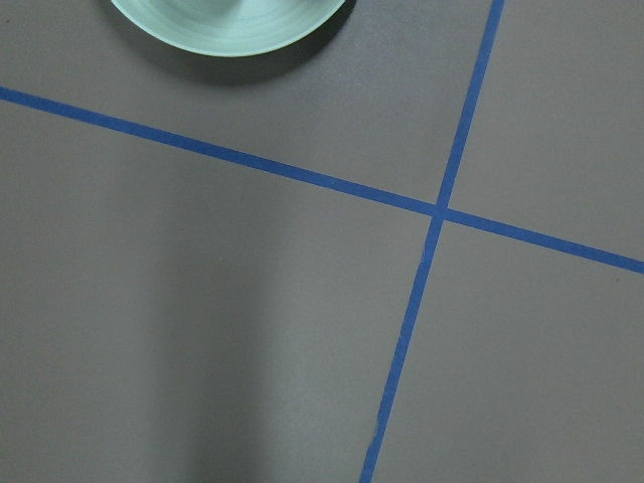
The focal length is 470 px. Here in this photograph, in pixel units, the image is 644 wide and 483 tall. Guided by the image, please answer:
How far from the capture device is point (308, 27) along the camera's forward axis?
36.0 centimetres

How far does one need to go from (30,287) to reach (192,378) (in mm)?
152

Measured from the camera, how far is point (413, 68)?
0.385 metres

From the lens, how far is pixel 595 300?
1.297 feet

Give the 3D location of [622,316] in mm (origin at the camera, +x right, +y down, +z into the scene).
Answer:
(256, 65, 397)

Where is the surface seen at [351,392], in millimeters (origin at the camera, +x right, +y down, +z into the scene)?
(24, 129, 392)

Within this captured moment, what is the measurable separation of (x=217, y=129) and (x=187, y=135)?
0.025 metres

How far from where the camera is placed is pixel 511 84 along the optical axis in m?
0.388

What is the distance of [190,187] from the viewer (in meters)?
0.381

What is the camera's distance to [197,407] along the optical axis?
388 mm

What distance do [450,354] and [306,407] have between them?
0.423 feet

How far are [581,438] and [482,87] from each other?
0.311 m

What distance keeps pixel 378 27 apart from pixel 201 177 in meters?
0.191

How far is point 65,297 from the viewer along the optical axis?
381mm

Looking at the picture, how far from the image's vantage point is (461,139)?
388 millimetres

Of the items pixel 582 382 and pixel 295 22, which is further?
pixel 582 382

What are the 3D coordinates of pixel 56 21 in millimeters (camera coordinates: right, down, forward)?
(-215, -176, 374)

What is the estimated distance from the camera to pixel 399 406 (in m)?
0.393
